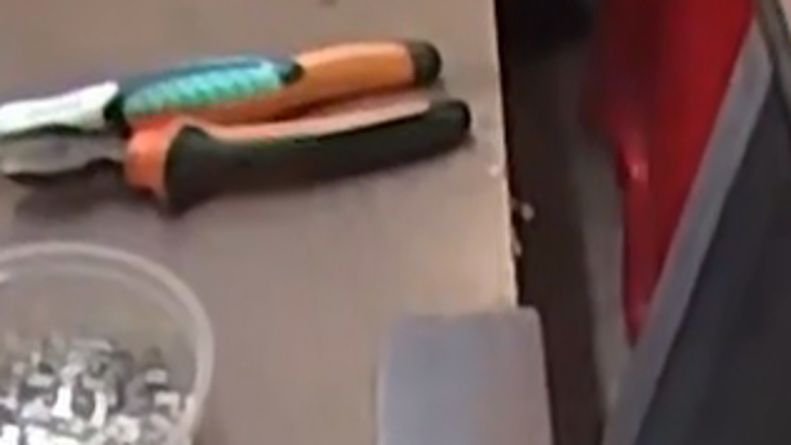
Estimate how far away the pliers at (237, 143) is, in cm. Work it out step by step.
Edge pixels: (1, 171), (439, 79)
Physical size parallel to the image plane: about 15.3 cm
Apparent size = sqrt((439 - 1)^2 + (171 - 79)^2) = 448 px
Focal length: about 1890 px
Depth = focal length * physical size / apparent size = 1890 * 15.3 / 448 = 64.5 cm
